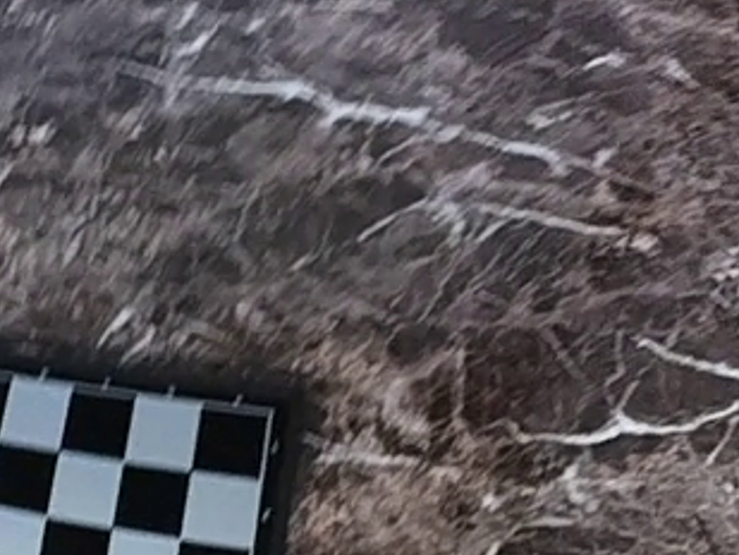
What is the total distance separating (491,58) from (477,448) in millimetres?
234

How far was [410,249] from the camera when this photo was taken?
1.406 ft

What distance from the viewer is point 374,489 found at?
1.242ft

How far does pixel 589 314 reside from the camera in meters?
0.421

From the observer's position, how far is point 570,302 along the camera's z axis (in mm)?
423

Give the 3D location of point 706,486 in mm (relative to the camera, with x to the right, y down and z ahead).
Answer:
(175, 105, 389)

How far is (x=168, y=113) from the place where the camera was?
1.481 ft

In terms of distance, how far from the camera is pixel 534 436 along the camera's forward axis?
39.4cm

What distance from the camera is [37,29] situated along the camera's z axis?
0.472 metres

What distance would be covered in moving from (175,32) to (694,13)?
13.63 inches

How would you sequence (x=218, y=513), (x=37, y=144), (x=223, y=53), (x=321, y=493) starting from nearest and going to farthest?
(x=218, y=513) → (x=321, y=493) → (x=37, y=144) → (x=223, y=53)

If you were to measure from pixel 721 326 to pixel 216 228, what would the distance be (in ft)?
0.916

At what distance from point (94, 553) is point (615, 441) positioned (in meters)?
0.255

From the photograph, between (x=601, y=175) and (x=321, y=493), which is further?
(x=601, y=175)

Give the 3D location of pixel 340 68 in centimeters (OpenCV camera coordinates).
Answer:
(-1.5, -12.3, 47.2)

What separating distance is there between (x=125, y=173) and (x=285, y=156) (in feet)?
0.293

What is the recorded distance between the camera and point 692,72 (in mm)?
493

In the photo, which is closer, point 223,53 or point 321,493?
point 321,493

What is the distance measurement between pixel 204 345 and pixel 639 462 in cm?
22.6

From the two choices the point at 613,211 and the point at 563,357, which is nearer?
the point at 563,357

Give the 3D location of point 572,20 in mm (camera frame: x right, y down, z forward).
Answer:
(134, -162, 501)

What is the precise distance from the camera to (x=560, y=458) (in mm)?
391

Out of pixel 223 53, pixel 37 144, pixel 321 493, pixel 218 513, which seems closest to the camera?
pixel 218 513
